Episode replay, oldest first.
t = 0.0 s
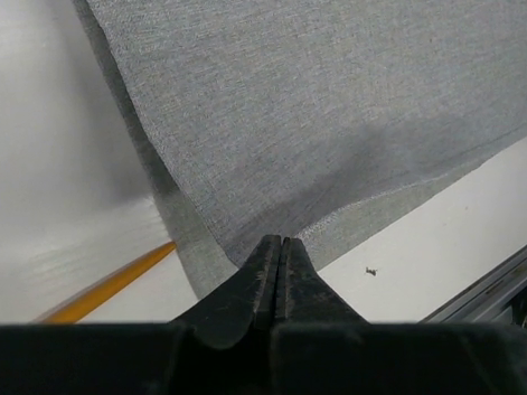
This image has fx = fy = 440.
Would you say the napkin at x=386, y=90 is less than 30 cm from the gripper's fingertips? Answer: yes
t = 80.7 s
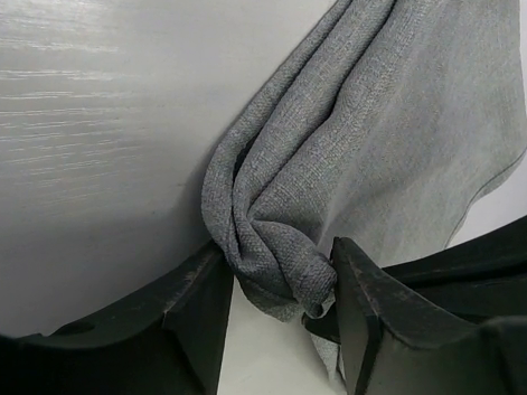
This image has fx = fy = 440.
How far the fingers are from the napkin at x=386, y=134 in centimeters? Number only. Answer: 7.7
